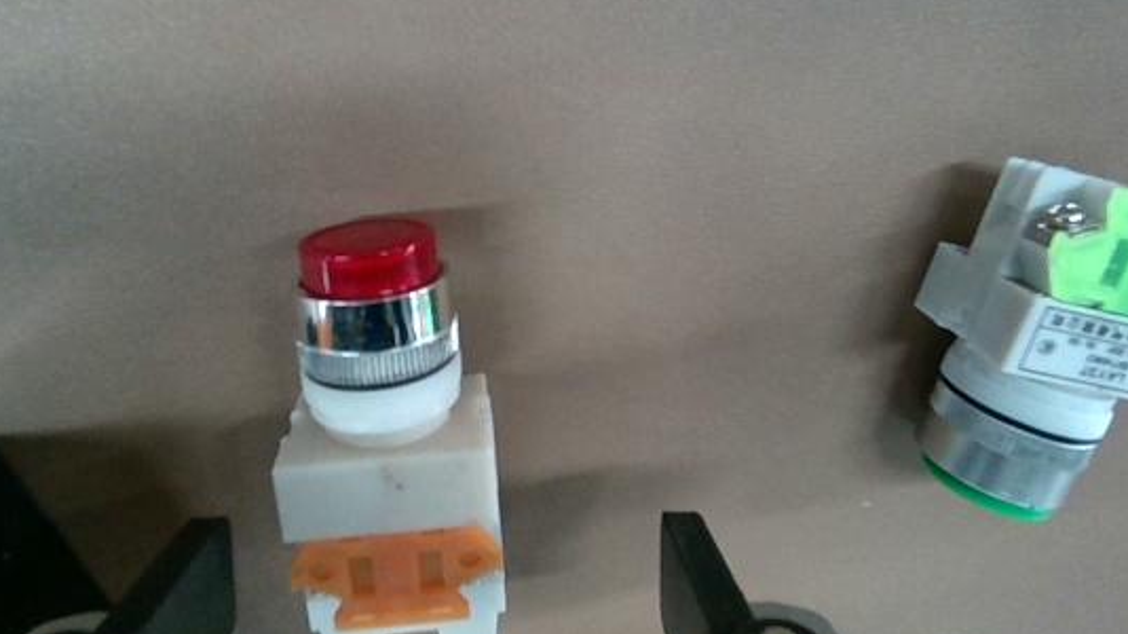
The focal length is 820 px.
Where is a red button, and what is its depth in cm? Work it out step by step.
Position in the image: (370, 258)
Edge pixels: (301, 258), (438, 258)
Apparent size = 438 - 301 = 137 px
True size ~ 2.2 cm
Depth = focal length * true size / apparent size = 820 * 2.2 / 137 = 13.2 cm
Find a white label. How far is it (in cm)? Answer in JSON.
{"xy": [1097, 349], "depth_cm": 13.7}
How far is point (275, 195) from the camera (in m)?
0.149
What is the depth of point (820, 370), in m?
0.166
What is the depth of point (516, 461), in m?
0.168
